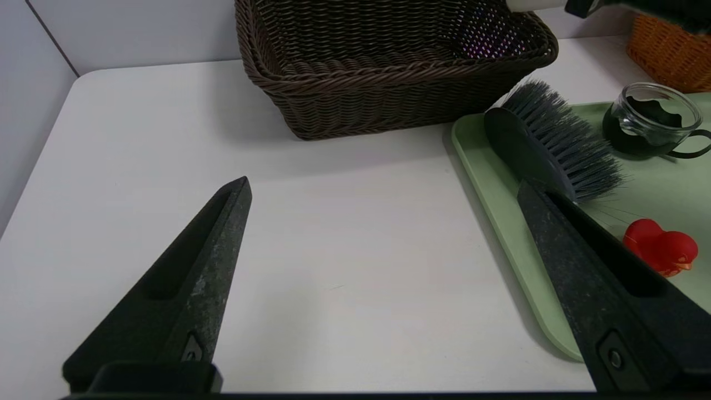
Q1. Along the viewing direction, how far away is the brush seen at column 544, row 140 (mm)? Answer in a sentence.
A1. The brush seen at column 544, row 140 appears at a camera distance of 339 millimetres.

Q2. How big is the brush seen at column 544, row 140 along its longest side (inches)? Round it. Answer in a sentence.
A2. Measured end to end, the brush seen at column 544, row 140 is approximately 5 inches.

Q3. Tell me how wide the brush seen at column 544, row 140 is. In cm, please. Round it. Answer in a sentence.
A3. The physical width of the brush seen at column 544, row 140 comes out to 9 centimetres.

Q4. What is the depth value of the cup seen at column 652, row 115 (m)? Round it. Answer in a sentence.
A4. Seen from the camera, the cup seen at column 652, row 115 lies at a depth of 0.38 metres.

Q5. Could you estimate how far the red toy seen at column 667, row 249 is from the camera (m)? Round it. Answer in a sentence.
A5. The red toy seen at column 667, row 249 sits 0.28 metres from the camera.

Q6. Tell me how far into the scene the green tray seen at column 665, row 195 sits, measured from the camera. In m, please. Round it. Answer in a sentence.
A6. From the lens, the green tray seen at column 665, row 195 is about 0.35 metres away.

